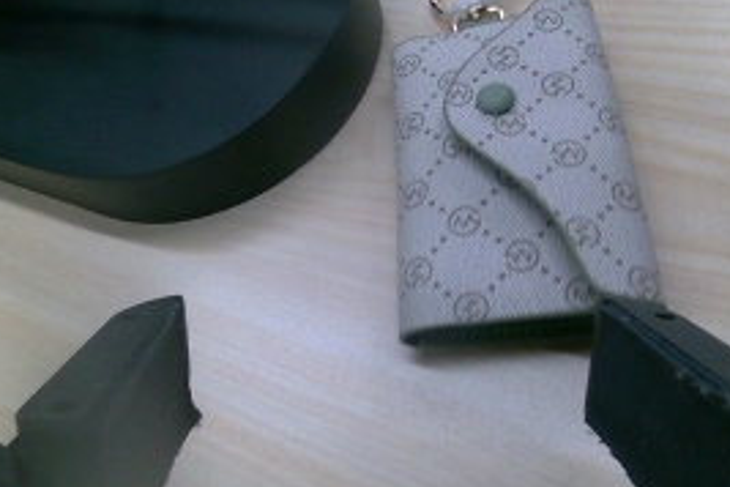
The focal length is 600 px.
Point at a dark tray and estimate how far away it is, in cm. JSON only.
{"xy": [140, 88], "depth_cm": 24.7}
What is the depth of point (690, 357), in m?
0.08
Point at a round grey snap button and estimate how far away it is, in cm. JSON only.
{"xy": [493, 97], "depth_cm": 16.2}
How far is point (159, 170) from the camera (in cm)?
18.7
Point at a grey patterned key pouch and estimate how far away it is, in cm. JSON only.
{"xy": [526, 242], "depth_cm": 15.1}
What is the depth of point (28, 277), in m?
0.22
